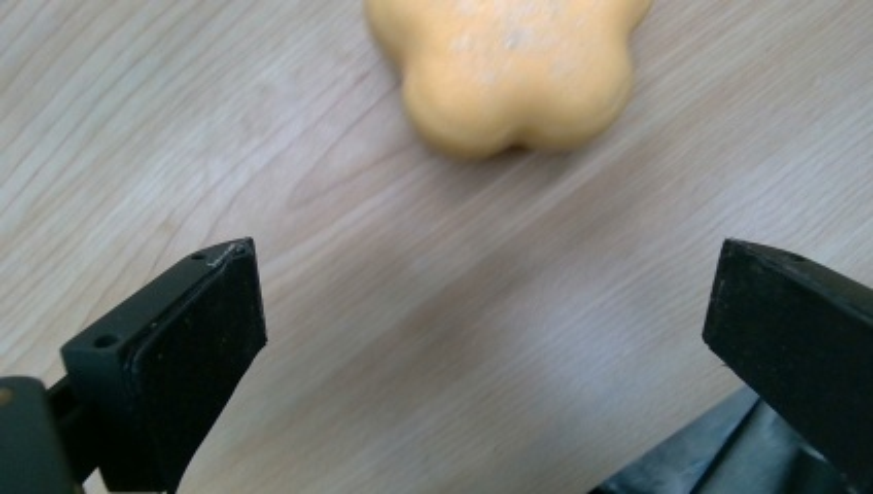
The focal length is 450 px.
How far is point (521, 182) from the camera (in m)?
0.127
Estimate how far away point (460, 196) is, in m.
0.128
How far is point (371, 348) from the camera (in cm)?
13.5
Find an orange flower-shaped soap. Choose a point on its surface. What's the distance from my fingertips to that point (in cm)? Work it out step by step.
Where the fingertips would meet: at (476, 255), depth ≈ 11.2 cm
Orange flower-shaped soap: at (517, 66), depth ≈ 9.1 cm
Ahead = object depth − fingertip depth = 9.1 − 11.2 = -2.1 cm
Right of the fingertips ≈ 0.7 cm
Down from the fingertips ≈ -3.9 cm
Total distance = √(ahead² + right² + down²) = √((-2.1)² + 0.7² + (-3.9)²) = 4.5 cm
